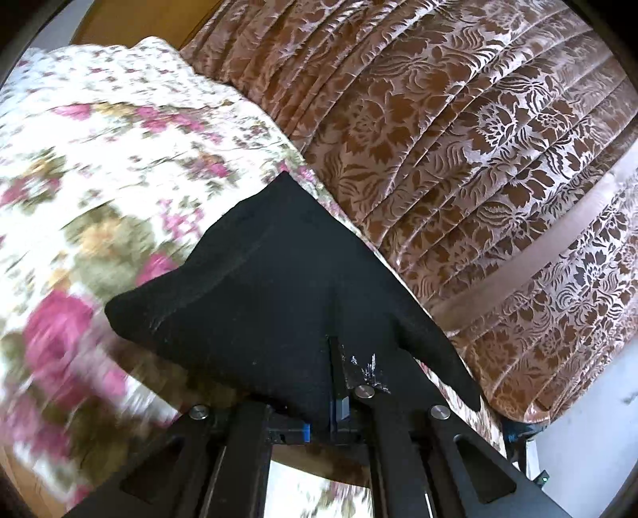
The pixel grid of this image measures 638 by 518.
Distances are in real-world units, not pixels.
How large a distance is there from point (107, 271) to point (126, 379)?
68 millimetres

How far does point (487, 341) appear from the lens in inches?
27.77

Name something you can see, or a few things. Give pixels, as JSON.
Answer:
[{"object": "black pants", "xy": [262, 279]}, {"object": "flowered cover", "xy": [99, 159]}]

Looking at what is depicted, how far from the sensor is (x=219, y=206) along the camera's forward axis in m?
0.254

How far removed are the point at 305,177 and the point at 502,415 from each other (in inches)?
47.21

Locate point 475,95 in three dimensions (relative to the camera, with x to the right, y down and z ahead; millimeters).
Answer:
(327, -375, 319)

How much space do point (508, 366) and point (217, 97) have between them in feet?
3.865

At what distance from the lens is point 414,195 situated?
1.651 feet

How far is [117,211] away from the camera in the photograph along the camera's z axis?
138 millimetres

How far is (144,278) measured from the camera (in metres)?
0.138

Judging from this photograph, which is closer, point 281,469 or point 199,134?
point 281,469

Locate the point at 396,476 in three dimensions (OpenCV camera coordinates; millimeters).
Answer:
(19, 48, 43)

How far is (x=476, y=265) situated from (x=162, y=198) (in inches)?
28.59

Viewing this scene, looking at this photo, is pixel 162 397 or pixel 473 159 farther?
pixel 473 159

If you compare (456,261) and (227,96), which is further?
(456,261)

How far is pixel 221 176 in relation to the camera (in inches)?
11.16

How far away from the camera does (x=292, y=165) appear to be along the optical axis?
1.542 ft

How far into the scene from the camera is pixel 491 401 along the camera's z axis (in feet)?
2.310
